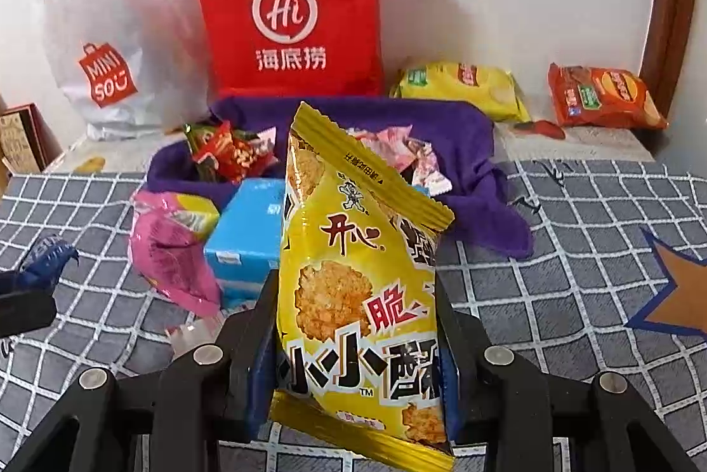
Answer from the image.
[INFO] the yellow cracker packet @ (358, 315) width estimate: 3.7cm
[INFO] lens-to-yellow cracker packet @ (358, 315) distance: 8.4cm
